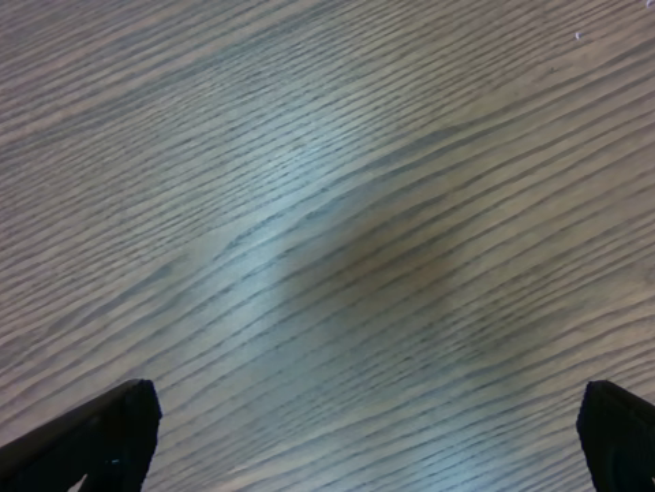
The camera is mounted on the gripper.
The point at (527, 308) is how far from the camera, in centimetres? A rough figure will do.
approximately 24 cm
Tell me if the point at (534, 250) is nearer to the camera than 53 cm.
yes
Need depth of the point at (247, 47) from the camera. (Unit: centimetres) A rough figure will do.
approximately 23 cm
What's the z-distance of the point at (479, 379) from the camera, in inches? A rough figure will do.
approximately 10 in
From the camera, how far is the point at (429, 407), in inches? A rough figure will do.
approximately 10 in
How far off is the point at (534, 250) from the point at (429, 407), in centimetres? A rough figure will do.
approximately 11 cm
